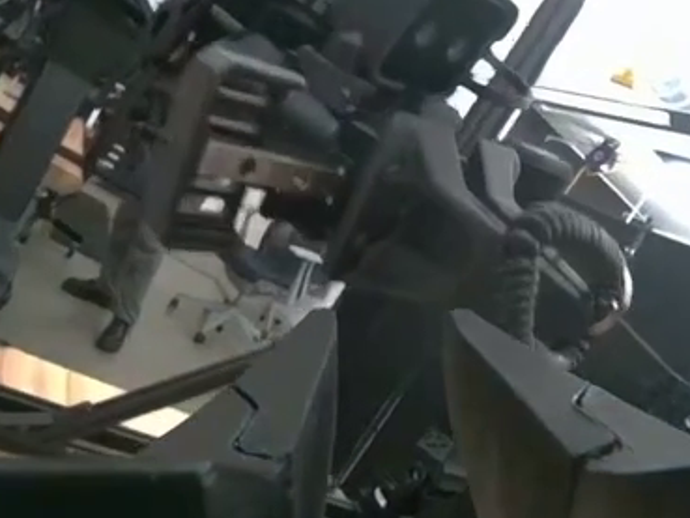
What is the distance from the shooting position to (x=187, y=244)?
0.574 feet

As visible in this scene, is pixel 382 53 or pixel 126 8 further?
pixel 126 8

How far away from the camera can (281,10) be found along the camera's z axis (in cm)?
26.9

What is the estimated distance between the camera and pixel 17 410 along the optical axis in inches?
23.09

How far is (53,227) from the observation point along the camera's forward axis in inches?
135.22

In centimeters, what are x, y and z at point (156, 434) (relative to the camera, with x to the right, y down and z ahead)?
(-22.0, 20.4, 71.0)

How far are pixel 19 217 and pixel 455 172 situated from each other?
1.445ft

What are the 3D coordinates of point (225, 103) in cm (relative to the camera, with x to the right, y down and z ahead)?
(-3.2, -4.1, 15.9)

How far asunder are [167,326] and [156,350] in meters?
0.349

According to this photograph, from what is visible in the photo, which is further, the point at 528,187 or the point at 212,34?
the point at 212,34

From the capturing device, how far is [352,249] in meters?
0.198

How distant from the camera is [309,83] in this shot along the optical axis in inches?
8.88

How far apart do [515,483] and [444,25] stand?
171 mm

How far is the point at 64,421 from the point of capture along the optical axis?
58.7 centimetres

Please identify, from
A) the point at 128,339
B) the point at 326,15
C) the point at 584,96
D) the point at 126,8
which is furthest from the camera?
the point at 584,96

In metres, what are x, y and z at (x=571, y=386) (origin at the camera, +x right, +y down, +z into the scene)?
(0.028, 0.016, 0.076)

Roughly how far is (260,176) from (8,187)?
1.330ft

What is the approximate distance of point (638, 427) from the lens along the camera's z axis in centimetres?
6.6

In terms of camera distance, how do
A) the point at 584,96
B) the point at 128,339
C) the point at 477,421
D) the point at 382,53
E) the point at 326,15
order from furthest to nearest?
the point at 584,96 → the point at 128,339 → the point at 326,15 → the point at 382,53 → the point at 477,421

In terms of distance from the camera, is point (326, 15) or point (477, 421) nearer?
point (477, 421)

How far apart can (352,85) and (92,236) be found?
11.980 ft

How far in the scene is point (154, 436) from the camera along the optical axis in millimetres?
704

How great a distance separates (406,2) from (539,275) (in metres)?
0.102
